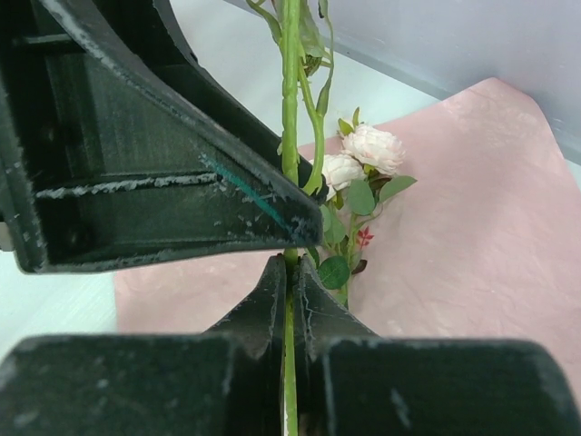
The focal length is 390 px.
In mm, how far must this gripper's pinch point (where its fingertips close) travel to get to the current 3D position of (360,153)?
290

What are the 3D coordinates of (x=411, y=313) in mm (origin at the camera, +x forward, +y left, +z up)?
(393, -122, -97)

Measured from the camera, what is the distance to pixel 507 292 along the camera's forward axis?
397 millimetres

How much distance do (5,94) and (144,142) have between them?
0.113ft

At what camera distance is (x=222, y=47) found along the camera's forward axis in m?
0.592

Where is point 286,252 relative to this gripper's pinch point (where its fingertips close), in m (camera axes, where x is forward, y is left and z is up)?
(-0.010, 0.001, 0.005)

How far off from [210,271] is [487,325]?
29.0cm

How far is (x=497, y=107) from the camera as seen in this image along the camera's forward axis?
47.0cm

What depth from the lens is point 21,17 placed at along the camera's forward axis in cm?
10.1

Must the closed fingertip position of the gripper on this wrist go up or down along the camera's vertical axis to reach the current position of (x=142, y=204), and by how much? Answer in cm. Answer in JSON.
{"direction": "up", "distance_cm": 2.1}

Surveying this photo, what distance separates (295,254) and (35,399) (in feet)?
0.366

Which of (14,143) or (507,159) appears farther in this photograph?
(507,159)

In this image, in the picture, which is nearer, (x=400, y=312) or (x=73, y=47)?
(x=73, y=47)

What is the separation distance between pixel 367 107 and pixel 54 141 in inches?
18.01

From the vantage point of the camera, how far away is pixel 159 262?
0.118 metres

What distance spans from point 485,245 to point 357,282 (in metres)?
0.146

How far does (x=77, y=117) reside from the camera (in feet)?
0.370

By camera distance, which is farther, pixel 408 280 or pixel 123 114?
pixel 408 280

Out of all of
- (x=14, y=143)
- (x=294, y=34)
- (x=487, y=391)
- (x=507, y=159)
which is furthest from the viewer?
(x=507, y=159)

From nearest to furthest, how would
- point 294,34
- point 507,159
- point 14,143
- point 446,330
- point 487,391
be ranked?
point 487,391 < point 14,143 < point 294,34 < point 446,330 < point 507,159

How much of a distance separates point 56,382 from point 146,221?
0.094m

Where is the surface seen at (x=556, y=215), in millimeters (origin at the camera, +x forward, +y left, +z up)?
(430, -295, 2)

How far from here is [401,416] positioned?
0.030 metres

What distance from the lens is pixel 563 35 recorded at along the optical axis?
0.401 m

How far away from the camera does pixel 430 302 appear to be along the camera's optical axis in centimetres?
39.7

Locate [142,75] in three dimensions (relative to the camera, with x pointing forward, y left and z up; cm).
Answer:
(10.4, 3.9, 3.8)

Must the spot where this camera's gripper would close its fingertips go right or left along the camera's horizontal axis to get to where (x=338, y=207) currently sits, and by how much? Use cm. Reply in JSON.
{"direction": "right", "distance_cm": 5.3}
